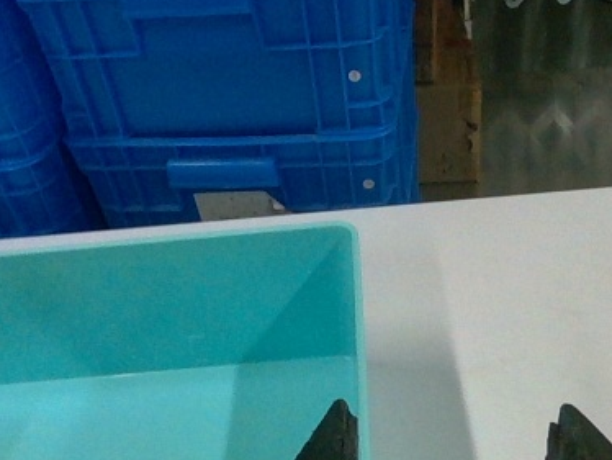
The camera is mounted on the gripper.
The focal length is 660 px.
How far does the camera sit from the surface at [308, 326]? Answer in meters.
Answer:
About 0.407 meters.
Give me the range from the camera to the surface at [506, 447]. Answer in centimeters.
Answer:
About 35.5 centimeters.
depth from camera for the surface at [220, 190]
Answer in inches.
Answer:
About 25.4 inches.
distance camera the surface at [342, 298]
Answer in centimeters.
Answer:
About 39.2 centimeters.
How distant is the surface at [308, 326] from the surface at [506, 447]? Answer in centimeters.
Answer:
About 13.8 centimeters.
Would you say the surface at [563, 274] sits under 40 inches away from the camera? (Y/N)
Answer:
Y.
